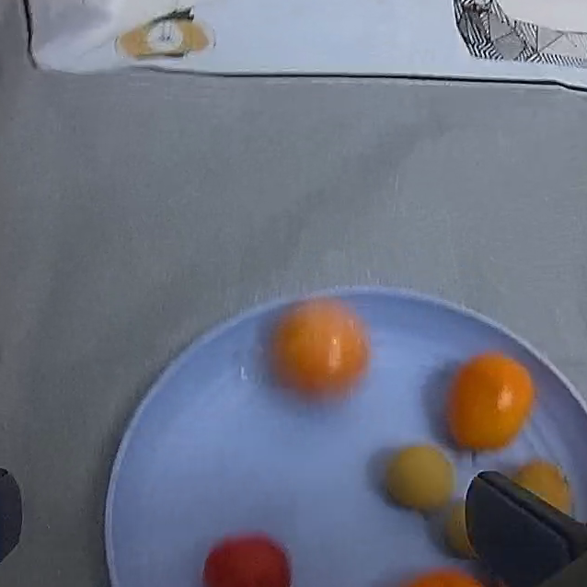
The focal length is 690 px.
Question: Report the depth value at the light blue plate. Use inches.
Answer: 10 inches

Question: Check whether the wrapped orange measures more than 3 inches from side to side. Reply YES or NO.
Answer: NO

